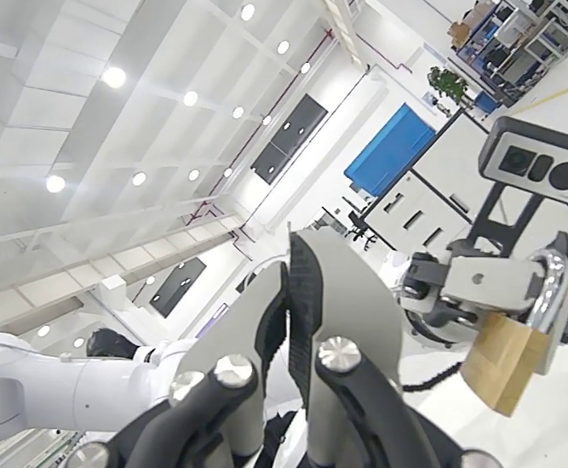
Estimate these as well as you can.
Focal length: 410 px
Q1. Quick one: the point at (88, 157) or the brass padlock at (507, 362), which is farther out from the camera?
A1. The point at (88, 157) lies farther out.

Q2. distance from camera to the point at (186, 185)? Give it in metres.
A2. Somewhere near 6.448 metres.

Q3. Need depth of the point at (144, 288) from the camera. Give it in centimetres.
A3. That's 635.5 centimetres.

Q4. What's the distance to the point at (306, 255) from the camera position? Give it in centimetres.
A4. Looks like 11.3 centimetres.

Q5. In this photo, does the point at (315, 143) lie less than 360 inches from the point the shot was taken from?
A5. yep

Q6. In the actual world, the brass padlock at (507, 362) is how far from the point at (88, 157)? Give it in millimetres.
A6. Straight line: 4824 millimetres.

